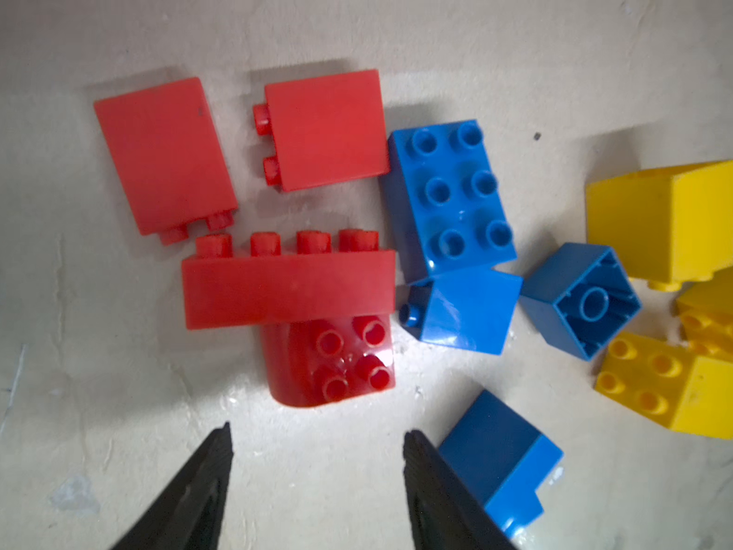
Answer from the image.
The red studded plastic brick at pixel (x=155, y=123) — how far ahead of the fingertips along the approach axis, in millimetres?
43 mm
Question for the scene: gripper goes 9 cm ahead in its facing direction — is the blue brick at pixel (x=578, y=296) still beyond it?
no
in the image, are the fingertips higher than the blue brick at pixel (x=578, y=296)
no
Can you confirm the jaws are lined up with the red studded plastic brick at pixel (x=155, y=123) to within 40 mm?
no
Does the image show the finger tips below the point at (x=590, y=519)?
no
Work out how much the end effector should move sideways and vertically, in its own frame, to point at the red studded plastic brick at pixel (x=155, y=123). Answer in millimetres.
48 mm to the left, 82 mm up
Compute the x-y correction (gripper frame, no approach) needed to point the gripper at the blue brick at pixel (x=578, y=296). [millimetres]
106 mm to the right, 22 mm up
